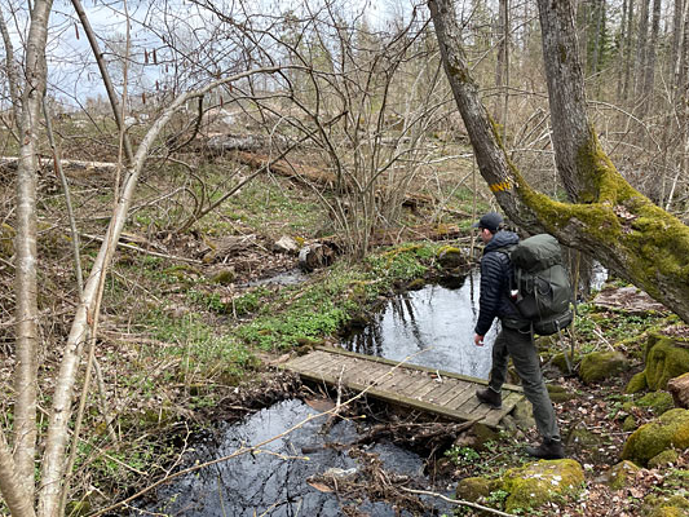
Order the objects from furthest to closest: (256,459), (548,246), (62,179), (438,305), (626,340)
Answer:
1. (438,305)
2. (626,340)
3. (256,459)
4. (548,246)
5. (62,179)

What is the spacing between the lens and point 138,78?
5.23 metres

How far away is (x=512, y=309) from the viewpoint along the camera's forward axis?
14.9 ft

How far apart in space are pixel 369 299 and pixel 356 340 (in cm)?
149

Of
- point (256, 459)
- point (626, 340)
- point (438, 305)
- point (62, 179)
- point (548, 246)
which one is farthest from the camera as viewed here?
point (438, 305)

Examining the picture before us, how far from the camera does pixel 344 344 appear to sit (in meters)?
8.48

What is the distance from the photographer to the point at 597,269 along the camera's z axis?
12.1 m

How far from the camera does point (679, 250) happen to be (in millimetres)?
4891

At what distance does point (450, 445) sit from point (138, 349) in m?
4.18

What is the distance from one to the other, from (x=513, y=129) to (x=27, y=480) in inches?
504

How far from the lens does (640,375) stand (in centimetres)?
540

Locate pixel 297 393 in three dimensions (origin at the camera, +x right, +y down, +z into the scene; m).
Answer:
(-0.63, 1.84, 6.62)

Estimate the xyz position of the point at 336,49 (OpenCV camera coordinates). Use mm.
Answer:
(-141, -3929, 9126)

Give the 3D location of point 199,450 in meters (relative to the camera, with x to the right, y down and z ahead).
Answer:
(-1.64, 2.18, 5.56)

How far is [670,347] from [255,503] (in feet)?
15.3

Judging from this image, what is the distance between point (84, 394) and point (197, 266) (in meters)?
9.42

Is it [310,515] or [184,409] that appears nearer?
[310,515]

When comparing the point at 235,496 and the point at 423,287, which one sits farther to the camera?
the point at 423,287

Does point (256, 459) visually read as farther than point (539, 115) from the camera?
No

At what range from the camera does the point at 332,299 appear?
9.48 metres

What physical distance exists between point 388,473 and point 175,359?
3.09 metres

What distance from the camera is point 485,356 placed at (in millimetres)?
7621

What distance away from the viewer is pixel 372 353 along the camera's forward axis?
26.7 feet
